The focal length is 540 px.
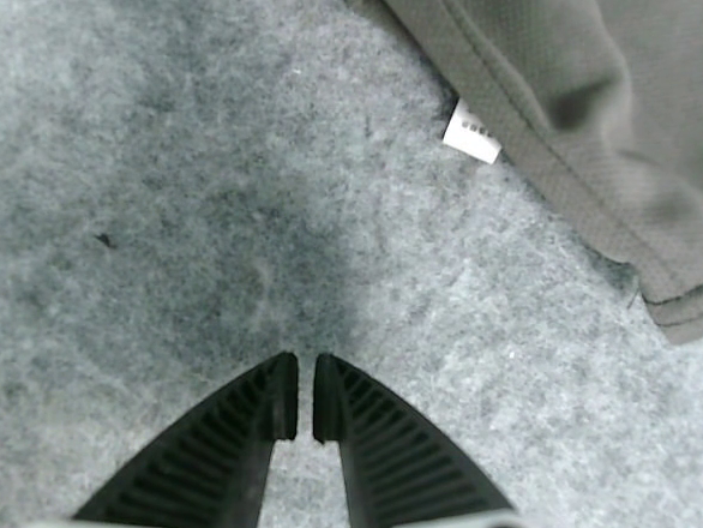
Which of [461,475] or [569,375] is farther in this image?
[569,375]

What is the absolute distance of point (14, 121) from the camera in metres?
0.128

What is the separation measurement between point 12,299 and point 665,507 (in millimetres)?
167

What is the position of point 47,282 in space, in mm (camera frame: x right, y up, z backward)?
(-70, -4, -126)

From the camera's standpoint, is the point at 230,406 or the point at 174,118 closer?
the point at 230,406

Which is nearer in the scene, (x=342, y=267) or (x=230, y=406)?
(x=230, y=406)

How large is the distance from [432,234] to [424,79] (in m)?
0.039

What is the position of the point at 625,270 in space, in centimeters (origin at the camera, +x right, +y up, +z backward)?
(7.1, -0.2, -13.9)

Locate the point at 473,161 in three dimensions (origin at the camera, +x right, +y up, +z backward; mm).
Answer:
(31, 26, -137)

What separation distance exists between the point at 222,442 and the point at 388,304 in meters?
0.056

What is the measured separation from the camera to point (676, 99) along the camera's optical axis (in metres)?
0.142

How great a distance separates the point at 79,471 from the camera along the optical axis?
0.124 metres

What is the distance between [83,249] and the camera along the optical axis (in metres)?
0.127

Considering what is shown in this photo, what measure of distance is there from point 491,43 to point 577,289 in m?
0.066

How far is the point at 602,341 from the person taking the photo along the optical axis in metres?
0.137

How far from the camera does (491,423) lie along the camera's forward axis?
0.133 m

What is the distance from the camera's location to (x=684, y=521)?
136mm

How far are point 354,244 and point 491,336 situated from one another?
0.136 feet

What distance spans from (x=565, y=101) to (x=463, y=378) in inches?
2.91

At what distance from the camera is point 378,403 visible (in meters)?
0.102

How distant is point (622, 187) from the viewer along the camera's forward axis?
137 millimetres
